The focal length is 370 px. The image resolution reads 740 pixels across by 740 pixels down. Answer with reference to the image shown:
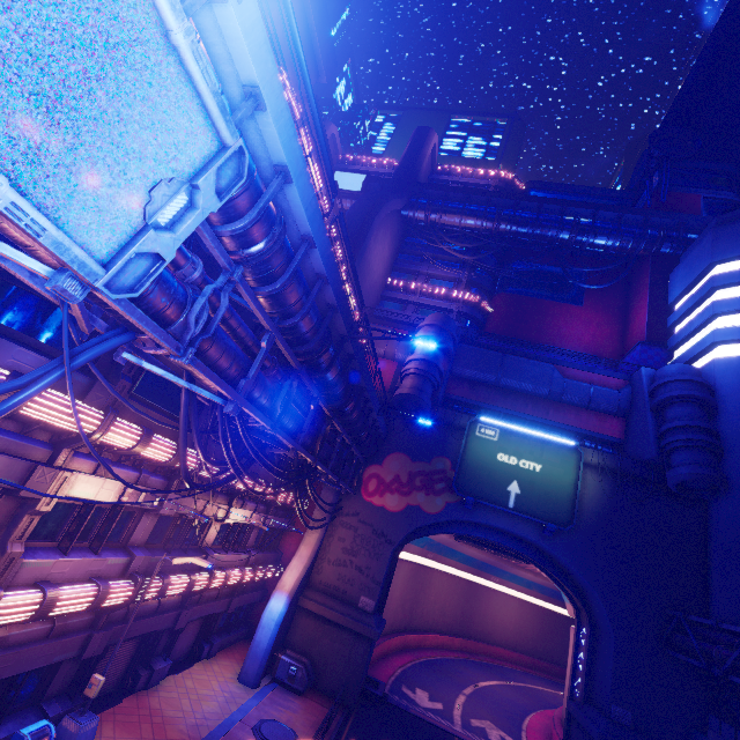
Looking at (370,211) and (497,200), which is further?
(497,200)

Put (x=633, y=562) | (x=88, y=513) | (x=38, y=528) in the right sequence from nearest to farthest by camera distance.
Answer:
1. (x=38, y=528)
2. (x=88, y=513)
3. (x=633, y=562)

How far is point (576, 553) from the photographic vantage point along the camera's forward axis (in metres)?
22.9

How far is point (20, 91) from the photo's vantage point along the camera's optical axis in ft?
11.6

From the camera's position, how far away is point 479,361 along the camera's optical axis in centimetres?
3086

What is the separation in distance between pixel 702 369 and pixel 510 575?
36806 millimetres

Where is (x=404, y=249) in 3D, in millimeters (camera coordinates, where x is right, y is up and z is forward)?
(4422, 15665, 47969)

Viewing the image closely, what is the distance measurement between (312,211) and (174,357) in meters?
4.85

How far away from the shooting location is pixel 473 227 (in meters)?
43.2

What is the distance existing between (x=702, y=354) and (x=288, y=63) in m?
33.6

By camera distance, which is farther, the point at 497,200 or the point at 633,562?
the point at 497,200

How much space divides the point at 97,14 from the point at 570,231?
4487 centimetres

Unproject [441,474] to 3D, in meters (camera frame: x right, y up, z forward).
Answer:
(4.98, -7.33, 25.92)

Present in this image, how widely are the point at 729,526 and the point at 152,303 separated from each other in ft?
100

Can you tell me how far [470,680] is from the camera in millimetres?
34812

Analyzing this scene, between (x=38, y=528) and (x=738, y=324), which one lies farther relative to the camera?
(x=738, y=324)

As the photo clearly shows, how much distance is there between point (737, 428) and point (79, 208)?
33.1 meters

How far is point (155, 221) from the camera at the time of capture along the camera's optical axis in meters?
5.14

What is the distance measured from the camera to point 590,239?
39562 millimetres

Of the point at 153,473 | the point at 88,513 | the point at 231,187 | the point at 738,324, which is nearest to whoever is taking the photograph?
the point at 231,187

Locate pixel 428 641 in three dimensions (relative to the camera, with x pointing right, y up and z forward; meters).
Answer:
(6.37, -29.56, 40.34)

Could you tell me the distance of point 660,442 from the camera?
23.4 metres

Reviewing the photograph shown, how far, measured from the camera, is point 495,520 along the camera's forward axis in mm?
24219
